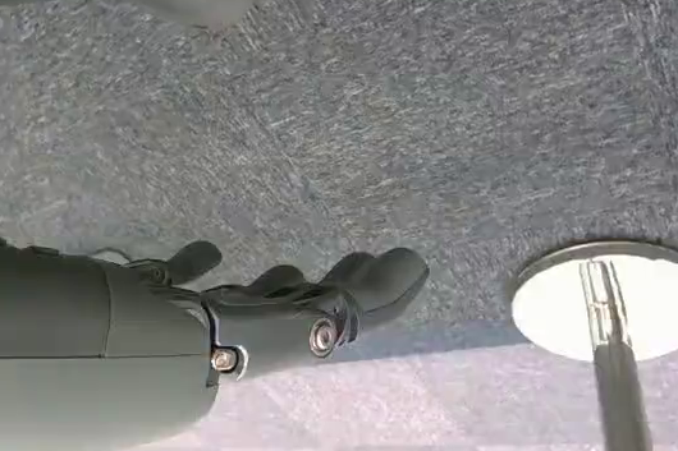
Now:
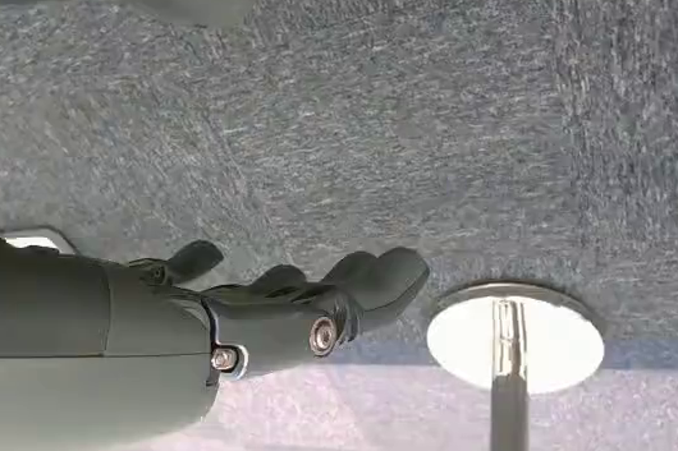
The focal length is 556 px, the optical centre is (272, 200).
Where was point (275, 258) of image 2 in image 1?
[341, 251]
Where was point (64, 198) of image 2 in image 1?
[123, 218]
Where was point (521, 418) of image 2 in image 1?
[632, 390]
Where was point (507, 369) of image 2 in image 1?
[607, 338]
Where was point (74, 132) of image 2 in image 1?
[124, 149]
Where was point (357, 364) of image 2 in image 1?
[441, 351]
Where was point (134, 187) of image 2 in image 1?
[189, 196]
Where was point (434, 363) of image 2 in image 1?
[524, 340]
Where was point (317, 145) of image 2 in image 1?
[369, 123]
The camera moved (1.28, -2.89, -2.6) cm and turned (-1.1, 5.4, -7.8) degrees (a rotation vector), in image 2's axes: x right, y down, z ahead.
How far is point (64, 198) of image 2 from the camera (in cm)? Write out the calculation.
Same point in image 1: (123, 218)
Lens distortion: small
With the camera's turn undone = (123, 218) rotated by (1.1, -5.4, 7.8) degrees = (65, 183)
Disparity in y = 183 - 198 = -15 px
Pixels from centre = 183 - 200 = -17 px
Depth = (focal length * move down - pixels from centre * move ahead) / disparity = (556 * (-2.89) - (-17) * (-2.6)) / (-15) = (-1606.84 - 44.2) / (-15) = -1651.04 / (-15) = 110.1 cm
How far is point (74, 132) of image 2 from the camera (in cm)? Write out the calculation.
Same point in image 1: (124, 149)
Lens distortion: small
With the camera's turn undone = (124, 149) rotated by (1.1, -5.4, 7.8) degrees = (75, 113)
Disparity in y = 113 - 132 = -19 px
Pixels from centre = 113 - 200 = -87 px
Depth = (focal length * move down - pixels from centre * move ahead) / disparity = (556 * (-2.89) - (-87) * (-2.6)) / (-19) = (-1606.84 - 226.2) / (-19) = -1833.04 / (-19) = 96.5 cm
